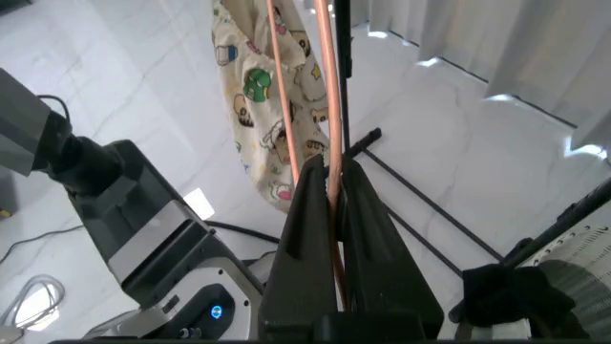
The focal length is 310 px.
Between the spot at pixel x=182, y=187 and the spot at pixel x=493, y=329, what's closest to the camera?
the spot at pixel x=493, y=329
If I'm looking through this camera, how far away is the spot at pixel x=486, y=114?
1.38 m
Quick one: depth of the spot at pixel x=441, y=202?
1.20 m
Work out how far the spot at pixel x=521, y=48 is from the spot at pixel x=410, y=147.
0.58 m
